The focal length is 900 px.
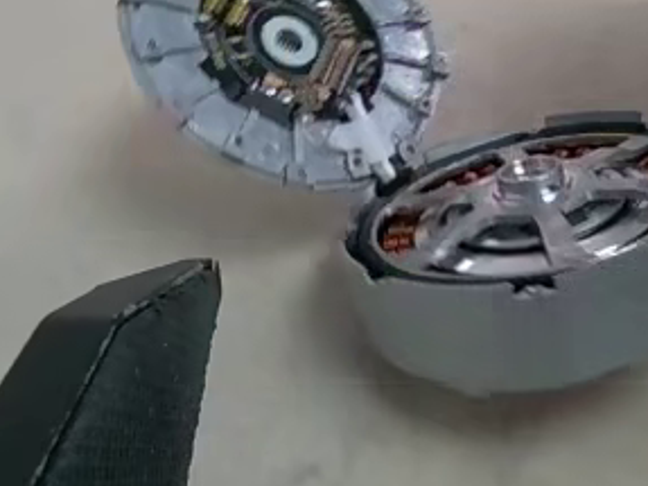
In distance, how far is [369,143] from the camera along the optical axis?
0.22m

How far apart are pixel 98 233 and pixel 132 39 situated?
53 millimetres

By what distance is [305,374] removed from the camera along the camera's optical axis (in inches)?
7.93

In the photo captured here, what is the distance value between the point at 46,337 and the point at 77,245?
0.540 feet

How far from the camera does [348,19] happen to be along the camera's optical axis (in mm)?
228

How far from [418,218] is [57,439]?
5.59 inches

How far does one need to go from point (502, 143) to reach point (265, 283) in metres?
0.07

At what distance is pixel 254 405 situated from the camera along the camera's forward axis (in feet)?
0.64

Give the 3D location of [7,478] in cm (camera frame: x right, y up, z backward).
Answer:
(-2.1, -1.6, -6.4)

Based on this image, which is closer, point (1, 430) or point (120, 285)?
point (1, 430)

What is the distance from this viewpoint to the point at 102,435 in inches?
2.88

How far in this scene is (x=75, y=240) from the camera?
0.24 metres

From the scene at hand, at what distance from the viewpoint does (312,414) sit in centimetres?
19.3

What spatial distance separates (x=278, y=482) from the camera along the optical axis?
18.1 centimetres

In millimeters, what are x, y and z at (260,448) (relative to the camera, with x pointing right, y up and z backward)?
(-12, -42, -187)

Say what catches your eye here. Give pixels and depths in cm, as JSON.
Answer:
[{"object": "spoked rotor", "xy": [538, 197], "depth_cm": 19.2}, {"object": "motor housing", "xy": [538, 297], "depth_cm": 16.5}, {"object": "lid", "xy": [283, 37], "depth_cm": 22.5}]
